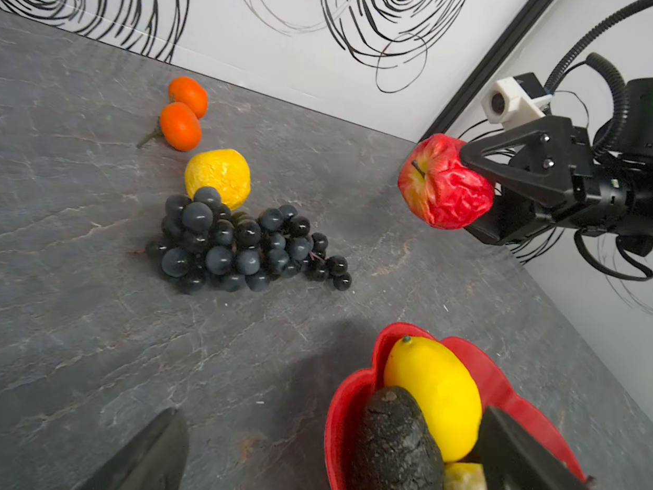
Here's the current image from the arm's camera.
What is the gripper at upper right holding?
a wrinkled red apple

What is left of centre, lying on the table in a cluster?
a bunch of dark grapes

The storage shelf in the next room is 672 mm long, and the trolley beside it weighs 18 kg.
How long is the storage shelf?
The storage shelf is 672 mm long.

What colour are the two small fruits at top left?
orange

What's the distance from my viewpoint to the red apple at column 440, row 183 (millimetres)? Number only.
272

